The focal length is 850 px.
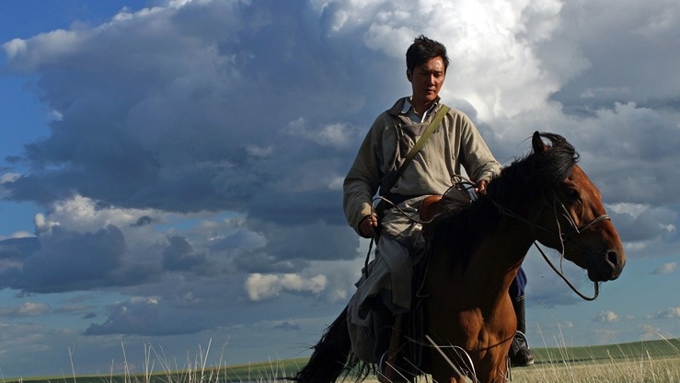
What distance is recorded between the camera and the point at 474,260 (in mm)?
5721

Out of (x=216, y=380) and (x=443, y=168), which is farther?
(x=216, y=380)

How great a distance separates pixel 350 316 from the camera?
647 cm

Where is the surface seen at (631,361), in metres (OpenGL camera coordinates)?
(4.22, -2.45, -12.04)

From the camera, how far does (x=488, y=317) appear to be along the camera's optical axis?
573 centimetres

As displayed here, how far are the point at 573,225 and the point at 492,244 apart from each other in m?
0.60

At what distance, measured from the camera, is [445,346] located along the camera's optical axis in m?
5.62

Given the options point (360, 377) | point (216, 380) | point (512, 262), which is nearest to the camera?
point (512, 262)

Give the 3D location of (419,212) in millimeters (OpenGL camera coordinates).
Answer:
(605, -159, -6446)

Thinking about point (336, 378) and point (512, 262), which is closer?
point (512, 262)

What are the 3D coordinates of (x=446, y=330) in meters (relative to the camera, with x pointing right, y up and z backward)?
(0.74, -0.95, -5.80)

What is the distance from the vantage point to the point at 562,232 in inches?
213

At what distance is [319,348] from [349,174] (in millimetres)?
1593

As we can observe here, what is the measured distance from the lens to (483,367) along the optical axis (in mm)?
5742

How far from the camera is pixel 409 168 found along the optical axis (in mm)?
6592

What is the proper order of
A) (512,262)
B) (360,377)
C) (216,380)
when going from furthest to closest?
(216,380), (360,377), (512,262)

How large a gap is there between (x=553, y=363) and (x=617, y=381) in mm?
1818

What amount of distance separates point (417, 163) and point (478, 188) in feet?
1.78

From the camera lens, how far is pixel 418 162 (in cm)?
656

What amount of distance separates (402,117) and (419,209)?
783 millimetres

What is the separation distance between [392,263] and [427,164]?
0.96 metres

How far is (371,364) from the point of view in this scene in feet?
21.4

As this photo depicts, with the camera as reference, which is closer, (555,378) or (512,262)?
(512,262)
